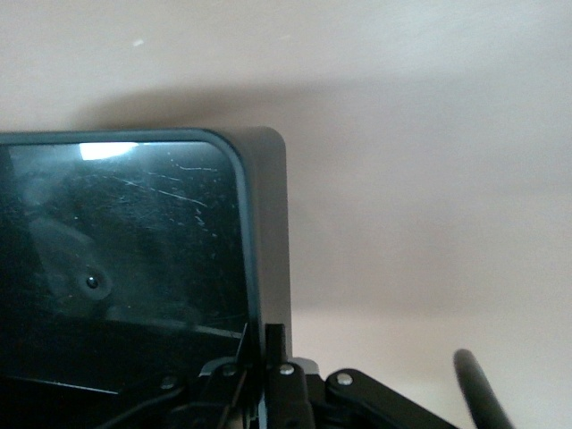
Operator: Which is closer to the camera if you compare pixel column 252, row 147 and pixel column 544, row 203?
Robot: Pixel column 252, row 147.
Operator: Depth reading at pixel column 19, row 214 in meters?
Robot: 0.247 m.
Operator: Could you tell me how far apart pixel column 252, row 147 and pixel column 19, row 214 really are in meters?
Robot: 0.220 m.
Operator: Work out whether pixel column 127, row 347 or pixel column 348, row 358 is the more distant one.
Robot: Pixel column 348, row 358.
